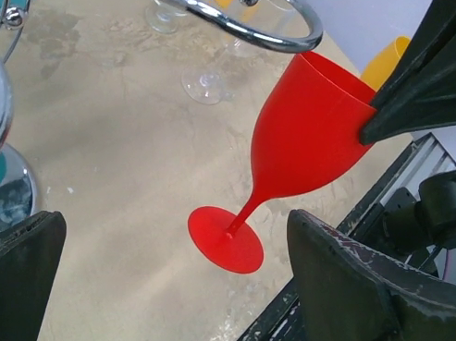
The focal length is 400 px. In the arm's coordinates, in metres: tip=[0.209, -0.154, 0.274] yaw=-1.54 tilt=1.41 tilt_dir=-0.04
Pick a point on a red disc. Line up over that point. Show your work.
Red disc: pixel (233, 250)
Going straight down, the gripper lands at: (56, 323)
Offset right in the image ≈ 0.117 m
Offset up in the image ≈ 0.050 m
Image right, in the arm's axes = (cos(yaw), sin(yaw)) = (cos(-1.54), sin(-1.54)) = (0.031, -1.000)
Image up, in the arm's axes = (-sin(yaw), cos(yaw)) = (1.000, 0.031)
Move = offset right × image right + offset up × image up = 0.117 × (0.031, -1.000) + 0.050 × (1.000, 0.031) = (0.054, -0.115) m
Target = tip + move = (0.209, -0.154) + (0.054, -0.115) = (0.263, -0.269) m
Length of the move = √(0.054² + (-0.115)²) = 0.127 m
Lined up to begin with (within 0.02 m)? 0.127 ≥ 0.02, so no
